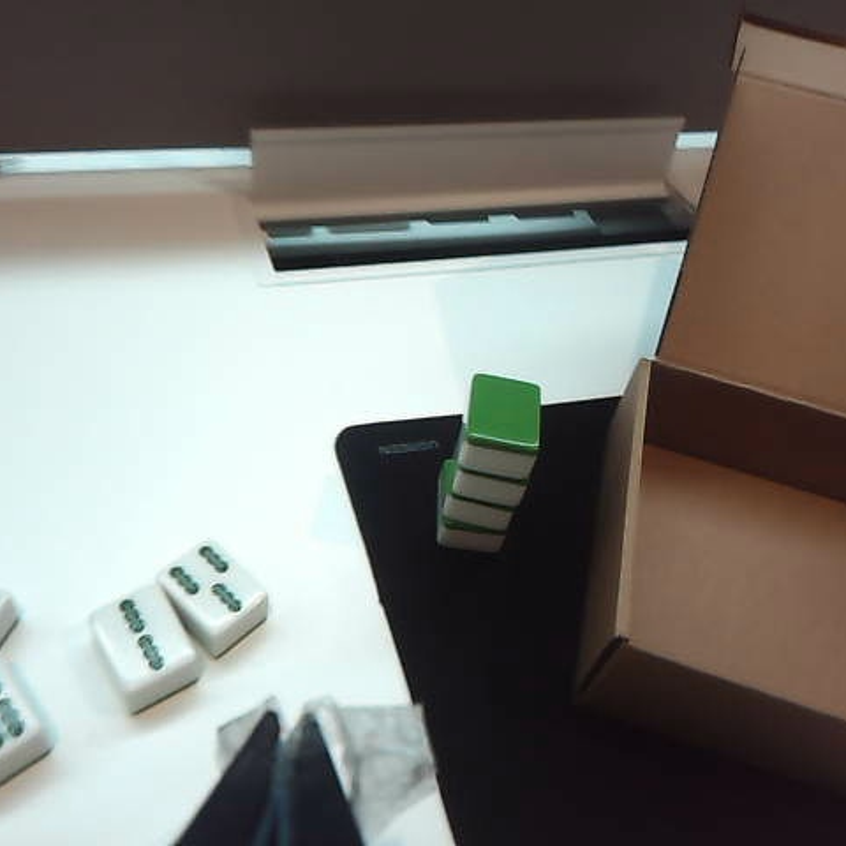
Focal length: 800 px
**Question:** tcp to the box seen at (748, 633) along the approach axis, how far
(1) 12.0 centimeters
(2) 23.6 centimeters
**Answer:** (2) 23.6 centimeters

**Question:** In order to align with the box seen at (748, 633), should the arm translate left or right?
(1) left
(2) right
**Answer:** (2) right

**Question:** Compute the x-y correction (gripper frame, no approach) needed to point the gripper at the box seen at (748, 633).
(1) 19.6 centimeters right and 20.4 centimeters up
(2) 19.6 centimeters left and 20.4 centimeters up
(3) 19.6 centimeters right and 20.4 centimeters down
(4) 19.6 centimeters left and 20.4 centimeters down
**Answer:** (3) 19.6 centimeters right and 20.4 centimeters down

